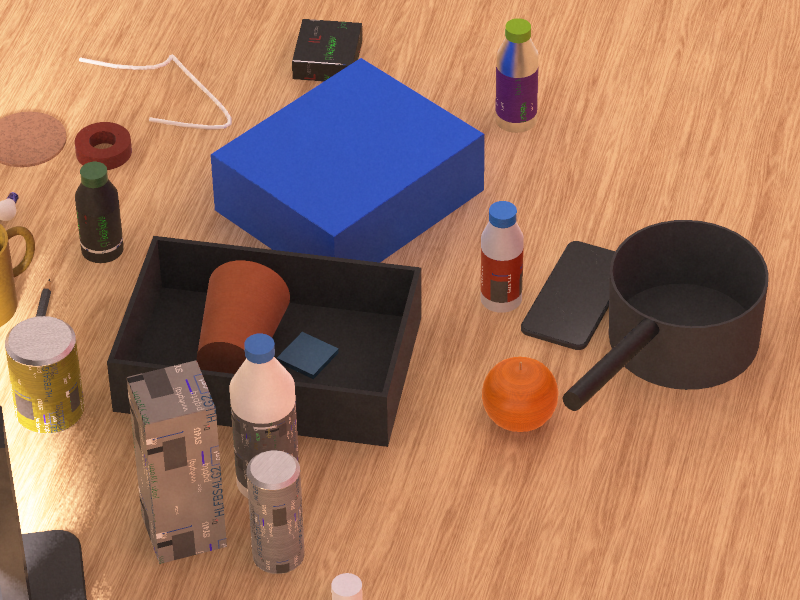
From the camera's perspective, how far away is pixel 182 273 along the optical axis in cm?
314.3

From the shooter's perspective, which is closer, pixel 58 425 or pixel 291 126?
pixel 58 425

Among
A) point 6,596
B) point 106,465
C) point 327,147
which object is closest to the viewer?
point 6,596

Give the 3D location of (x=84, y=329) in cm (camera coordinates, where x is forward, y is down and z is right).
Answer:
(312.1, 3.3, -34.8)

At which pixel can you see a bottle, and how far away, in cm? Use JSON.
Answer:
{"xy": [98, 215], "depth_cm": 314.8}

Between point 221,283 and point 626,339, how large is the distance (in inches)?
17.46

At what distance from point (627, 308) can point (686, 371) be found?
0.312 feet

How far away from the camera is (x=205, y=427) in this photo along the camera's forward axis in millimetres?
2761

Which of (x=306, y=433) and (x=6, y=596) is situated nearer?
(x=6, y=596)

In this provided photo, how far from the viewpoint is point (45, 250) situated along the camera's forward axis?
321.5 centimetres

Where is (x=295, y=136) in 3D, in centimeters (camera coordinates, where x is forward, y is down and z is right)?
(322.1, -18.6, -11.9)

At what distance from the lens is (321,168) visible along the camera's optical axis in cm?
318.0

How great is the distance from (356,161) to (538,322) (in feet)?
0.924

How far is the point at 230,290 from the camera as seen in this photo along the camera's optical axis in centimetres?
303.7

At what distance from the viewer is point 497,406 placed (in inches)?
116.57

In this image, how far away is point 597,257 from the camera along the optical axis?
3184mm

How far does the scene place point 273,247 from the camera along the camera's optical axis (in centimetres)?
320.6

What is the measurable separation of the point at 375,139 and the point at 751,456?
580 mm
